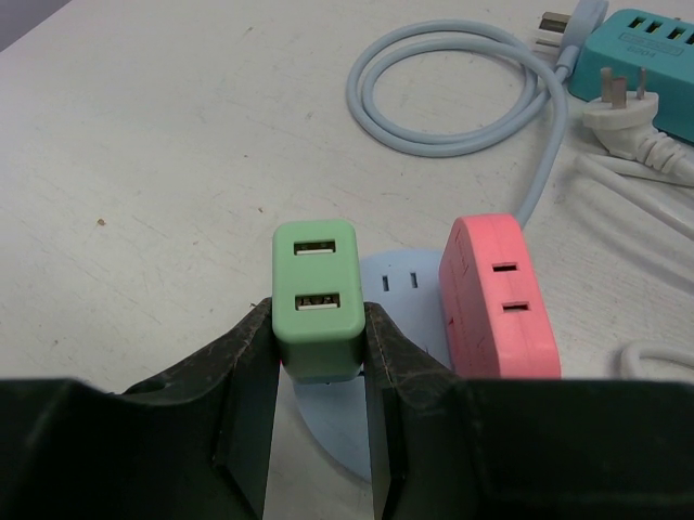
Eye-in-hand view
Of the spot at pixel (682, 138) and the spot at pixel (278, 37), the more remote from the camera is the spot at pixel (278, 37).
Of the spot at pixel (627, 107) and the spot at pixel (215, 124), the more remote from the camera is the spot at pixel (215, 124).
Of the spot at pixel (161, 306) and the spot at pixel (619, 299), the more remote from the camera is the spot at pixel (161, 306).
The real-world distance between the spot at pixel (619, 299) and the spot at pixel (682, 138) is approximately 11.4cm.
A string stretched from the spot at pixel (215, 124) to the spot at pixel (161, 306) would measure 14.0cm.
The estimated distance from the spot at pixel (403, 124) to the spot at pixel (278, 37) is 14.6cm.
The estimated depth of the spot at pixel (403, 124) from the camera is 27.6cm.
